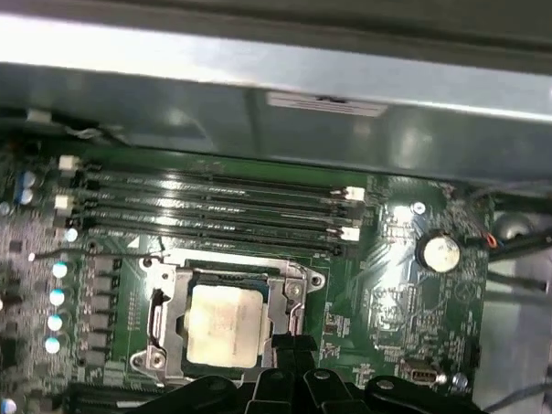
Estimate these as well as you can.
Depth of the coin battery @ [436, 250] from the viewer in cm?
Answer: Around 20.0 centimeters.
From where this photo was taken, how far away is pixel [19, 362] in cm?
Answer: Around 20.1 centimeters.
How far is pixel [67, 218] from me, looking through this camera in cm?
Answer: Around 18.3 centimeters.
dist pixel [19, 362] to the coin battery @ [436, 250] in cm?
Answer: Around 24.4 centimeters.
Depth to pixel [430, 357], please. Use cm.
Answer: Around 20.6 centimeters.
how far away is pixel [62, 146] from pixel [535, 260]
Use cm.
Answer: Around 29.1 centimeters.
Looking at this photo, what's the depth of pixel [535, 260] in cm?
Answer: Around 22.5 centimeters.
